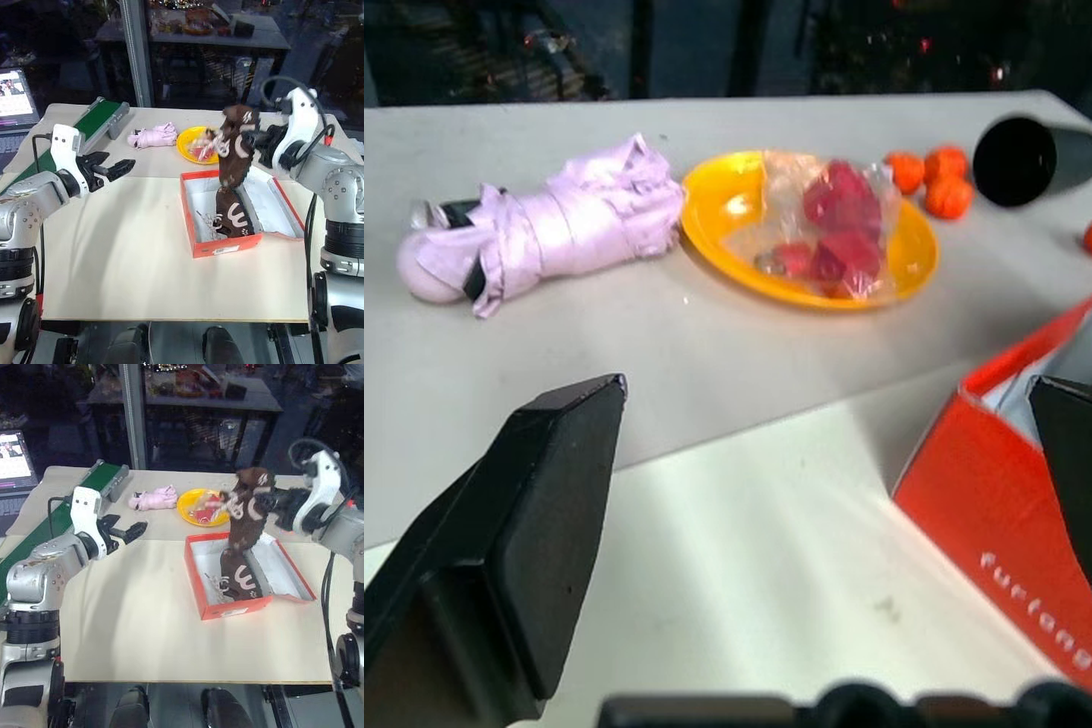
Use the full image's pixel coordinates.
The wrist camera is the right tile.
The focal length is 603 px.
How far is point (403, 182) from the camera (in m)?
0.408
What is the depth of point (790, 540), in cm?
27.1
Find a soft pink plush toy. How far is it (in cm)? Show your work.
Position in the image: (549, 230)
Opposite edges: (404, 281), (677, 182)
Apparent size = √((677 - 404)² + (281 - 182)²) = 290 px
Actual size ≈ 16.5 cm
Depth = focal length · actual size / apparent size = 603 · 16.5 / 290 = 34.3 cm
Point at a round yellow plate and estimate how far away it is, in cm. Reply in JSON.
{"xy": [731, 224], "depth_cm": 43.7}
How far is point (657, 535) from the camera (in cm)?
26.0
